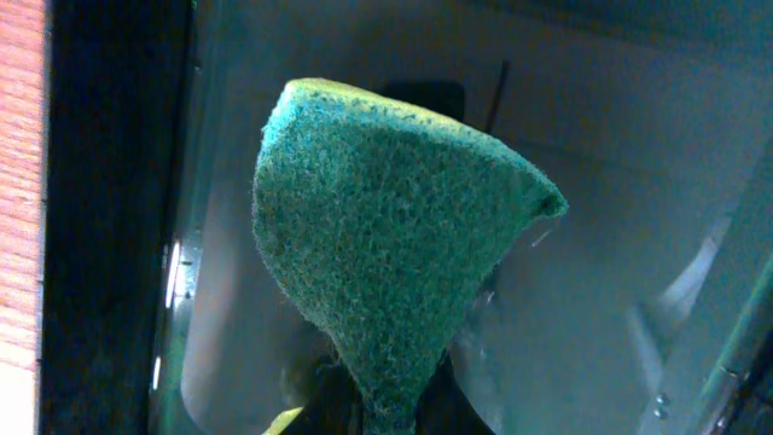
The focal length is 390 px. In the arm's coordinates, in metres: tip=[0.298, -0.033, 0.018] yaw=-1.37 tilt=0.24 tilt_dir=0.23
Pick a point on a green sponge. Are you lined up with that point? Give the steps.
Green sponge: pixel (399, 199)
Where the gripper would land: (385, 357)
Error right in the image ≈ 0.002 m
Error up in the image ≈ 0.041 m
Image right, in the arm's axes = (cos(yaw), sin(yaw)) = (cos(-1.37), sin(-1.37)) = (0.199, -0.980)
Image up, in the arm's axes = (-sin(yaw), cos(yaw)) = (0.980, 0.199)
Move = error right × image right + error up × image up = 0.002 × (0.199, -0.980) + 0.041 × (0.980, 0.199) = (0.041, 0.006) m
New position = tip + move = (0.298, -0.033) + (0.041, 0.006) = (0.339, -0.027) m
Length of the move = √(0.041² + 0.006²) = 0.041 m
Lined up (within 0.02 m)? 0.041 ≥ 0.02, so no
